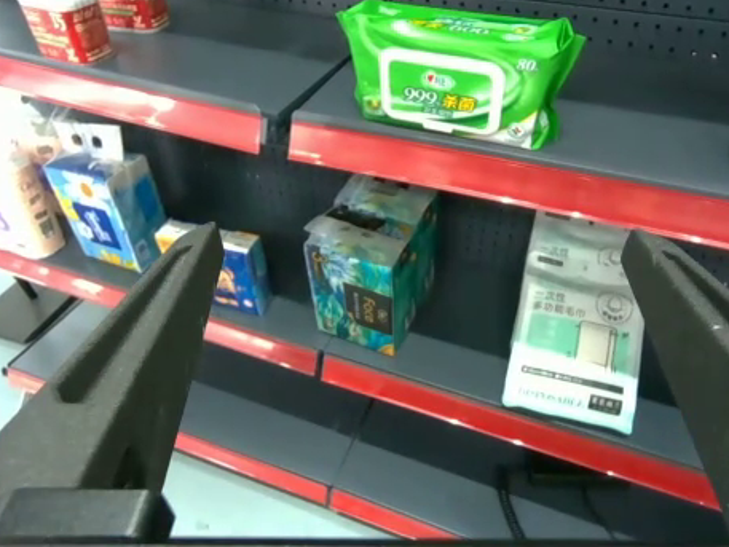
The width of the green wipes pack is 0.109 meters.
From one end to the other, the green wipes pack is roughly 0.189 meters.
